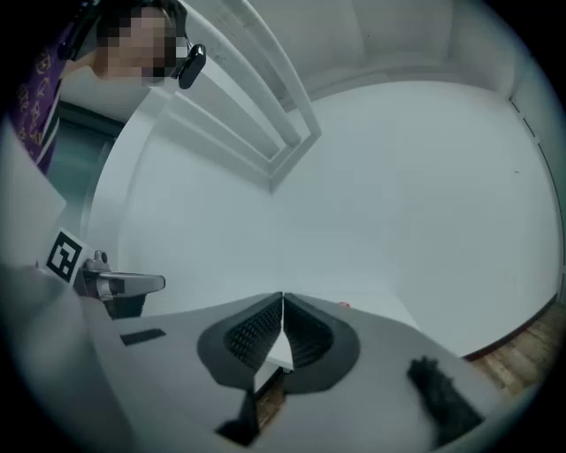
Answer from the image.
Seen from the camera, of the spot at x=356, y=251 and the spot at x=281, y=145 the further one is the spot at x=281, y=145.
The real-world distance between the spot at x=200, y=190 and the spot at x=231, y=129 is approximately 66cm.
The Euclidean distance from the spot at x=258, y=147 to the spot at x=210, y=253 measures 104cm.
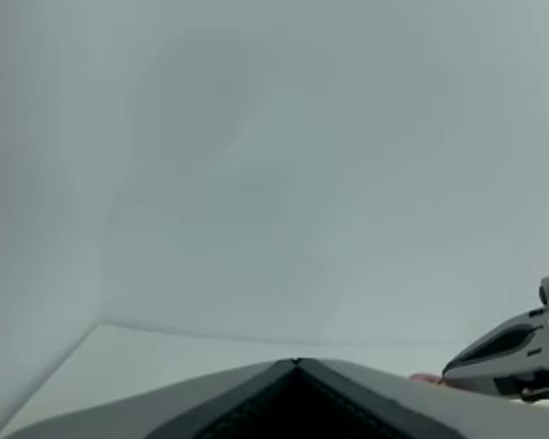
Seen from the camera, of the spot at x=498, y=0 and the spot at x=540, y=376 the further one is the spot at x=498, y=0.
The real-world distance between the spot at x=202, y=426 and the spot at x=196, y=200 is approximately 49cm.
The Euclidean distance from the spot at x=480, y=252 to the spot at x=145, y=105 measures 78cm.
